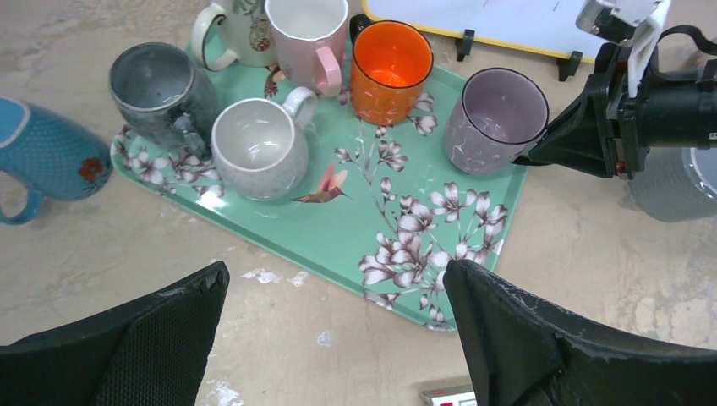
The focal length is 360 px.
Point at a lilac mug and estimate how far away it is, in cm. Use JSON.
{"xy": [496, 124], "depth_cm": 40.9}
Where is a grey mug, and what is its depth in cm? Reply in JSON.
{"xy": [162, 90], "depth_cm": 36.0}
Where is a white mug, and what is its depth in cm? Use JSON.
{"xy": [259, 145], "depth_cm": 39.0}
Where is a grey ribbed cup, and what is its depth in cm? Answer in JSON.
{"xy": [673, 186], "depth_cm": 41.0}
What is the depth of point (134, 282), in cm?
37.9
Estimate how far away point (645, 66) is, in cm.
26.0
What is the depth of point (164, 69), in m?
0.365
